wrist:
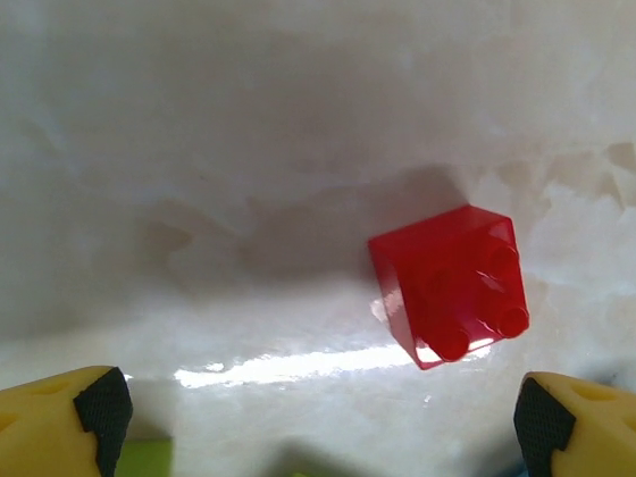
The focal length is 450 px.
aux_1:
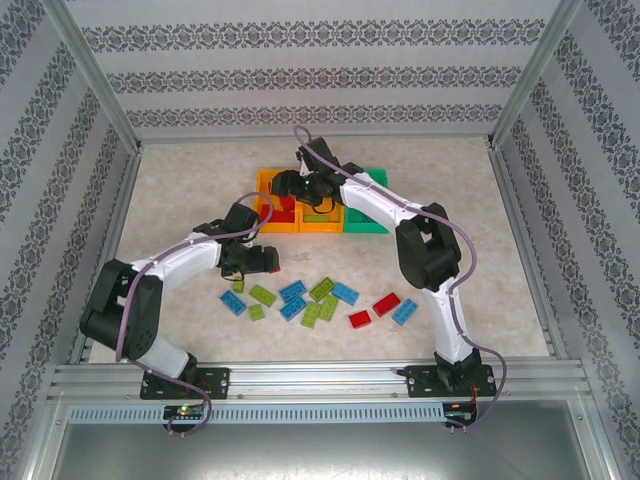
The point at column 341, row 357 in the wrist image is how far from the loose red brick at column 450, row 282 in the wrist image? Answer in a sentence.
It's about 41 mm.
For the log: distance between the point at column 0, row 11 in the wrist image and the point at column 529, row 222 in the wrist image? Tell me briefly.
Straight line: 142 mm.
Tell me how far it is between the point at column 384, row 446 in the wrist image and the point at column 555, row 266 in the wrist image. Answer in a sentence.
It comes to 77 mm.
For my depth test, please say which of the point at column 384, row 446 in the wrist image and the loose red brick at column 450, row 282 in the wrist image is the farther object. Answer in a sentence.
The more distant is the point at column 384, row 446 in the wrist image.
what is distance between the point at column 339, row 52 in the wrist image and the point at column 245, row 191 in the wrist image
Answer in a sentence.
It's about 41 mm.
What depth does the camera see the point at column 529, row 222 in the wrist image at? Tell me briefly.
Somewhere near 131 mm.
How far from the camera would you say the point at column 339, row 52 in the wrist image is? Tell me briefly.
Around 109 mm.
